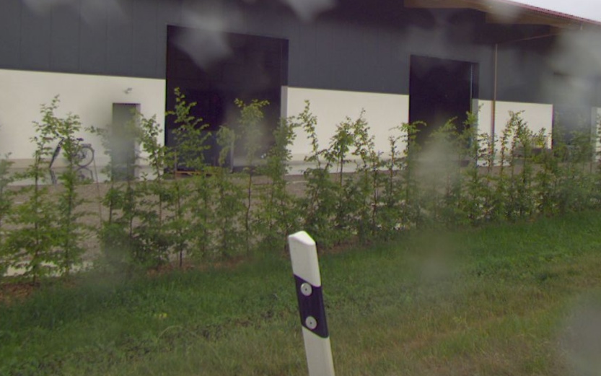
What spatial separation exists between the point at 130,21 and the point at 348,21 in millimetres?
11069

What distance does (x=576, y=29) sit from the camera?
140 ft

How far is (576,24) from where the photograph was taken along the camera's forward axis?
135ft

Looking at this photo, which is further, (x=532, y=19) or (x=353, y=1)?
(x=532, y=19)

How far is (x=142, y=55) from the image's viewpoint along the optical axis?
2545 centimetres

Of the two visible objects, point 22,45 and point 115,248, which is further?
point 22,45

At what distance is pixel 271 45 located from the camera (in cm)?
5723

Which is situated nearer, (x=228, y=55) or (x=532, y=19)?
(x=532, y=19)

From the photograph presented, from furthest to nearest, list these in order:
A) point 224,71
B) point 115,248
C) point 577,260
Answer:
1. point 224,71
2. point 577,260
3. point 115,248

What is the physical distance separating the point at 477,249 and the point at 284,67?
21.0 meters

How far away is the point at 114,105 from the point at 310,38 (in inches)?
375

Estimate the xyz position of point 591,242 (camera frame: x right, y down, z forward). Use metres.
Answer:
(4.56, 0.80, 11.41)

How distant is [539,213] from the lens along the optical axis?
13.1 meters

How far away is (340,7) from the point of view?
31.8 meters

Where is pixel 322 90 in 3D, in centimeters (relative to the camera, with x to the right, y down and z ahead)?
(99, -415, 3147)

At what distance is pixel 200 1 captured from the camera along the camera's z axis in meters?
26.9

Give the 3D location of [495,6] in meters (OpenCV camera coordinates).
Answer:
(9.78, -8.76, 35.56)

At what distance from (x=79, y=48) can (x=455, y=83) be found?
55475 mm

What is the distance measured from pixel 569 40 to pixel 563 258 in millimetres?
38894

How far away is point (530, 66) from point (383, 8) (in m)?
13.2

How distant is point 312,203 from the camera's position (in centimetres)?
949

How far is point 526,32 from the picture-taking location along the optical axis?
4199cm

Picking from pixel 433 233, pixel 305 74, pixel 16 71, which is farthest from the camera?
pixel 305 74
